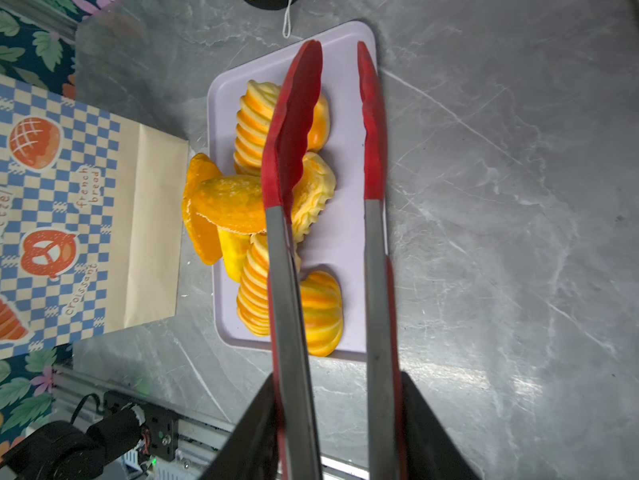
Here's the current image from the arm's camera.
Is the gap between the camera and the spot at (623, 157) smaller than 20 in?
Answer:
Yep
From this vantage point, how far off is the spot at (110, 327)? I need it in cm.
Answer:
37.1 cm
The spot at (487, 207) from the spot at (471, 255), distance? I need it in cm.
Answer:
4.8 cm
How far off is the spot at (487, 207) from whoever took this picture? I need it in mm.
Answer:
261 mm
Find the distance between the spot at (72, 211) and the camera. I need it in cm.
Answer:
32.9 cm
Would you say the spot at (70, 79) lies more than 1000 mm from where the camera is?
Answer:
Nope
